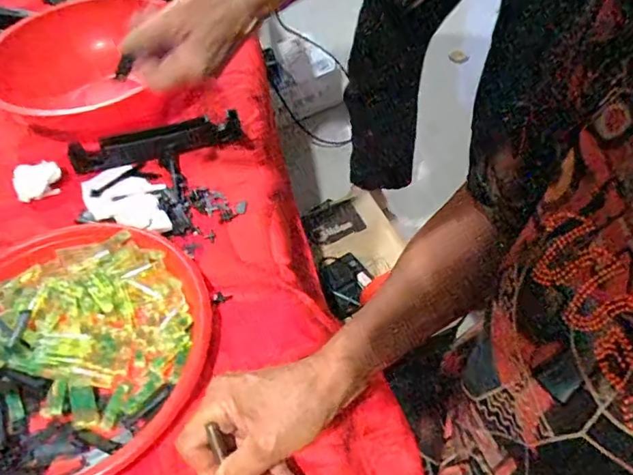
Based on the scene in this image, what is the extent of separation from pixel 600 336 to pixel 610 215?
0.171 feet

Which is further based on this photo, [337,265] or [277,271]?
[337,265]

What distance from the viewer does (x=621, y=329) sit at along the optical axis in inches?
8.46

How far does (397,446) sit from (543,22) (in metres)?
0.542

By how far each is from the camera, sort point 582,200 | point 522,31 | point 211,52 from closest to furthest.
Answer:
point 582,200
point 211,52
point 522,31

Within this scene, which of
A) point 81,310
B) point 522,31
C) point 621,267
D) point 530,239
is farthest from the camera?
point 522,31

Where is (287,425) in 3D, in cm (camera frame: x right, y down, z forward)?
(-1.8, 11.5, 32.3)

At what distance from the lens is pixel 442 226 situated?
0.395 metres

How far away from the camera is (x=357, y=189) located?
1099 mm

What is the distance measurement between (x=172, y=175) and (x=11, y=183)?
0.189 metres

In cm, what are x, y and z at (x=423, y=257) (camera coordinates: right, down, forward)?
(7.8, 1.5, 38.2)

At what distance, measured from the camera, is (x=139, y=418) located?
0.421 meters

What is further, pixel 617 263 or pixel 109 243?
pixel 109 243

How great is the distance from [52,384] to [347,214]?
0.623 m

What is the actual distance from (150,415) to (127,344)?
0.231 ft

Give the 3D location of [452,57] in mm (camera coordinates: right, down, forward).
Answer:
(391, -516, 1515)

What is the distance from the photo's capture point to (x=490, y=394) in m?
0.309

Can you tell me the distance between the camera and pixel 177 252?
20.47 inches

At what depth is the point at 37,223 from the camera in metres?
0.564

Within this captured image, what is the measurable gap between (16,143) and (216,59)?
0.376 metres

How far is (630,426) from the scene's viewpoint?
0.683 feet

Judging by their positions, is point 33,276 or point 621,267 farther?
point 33,276

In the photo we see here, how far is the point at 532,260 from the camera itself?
0.265 m
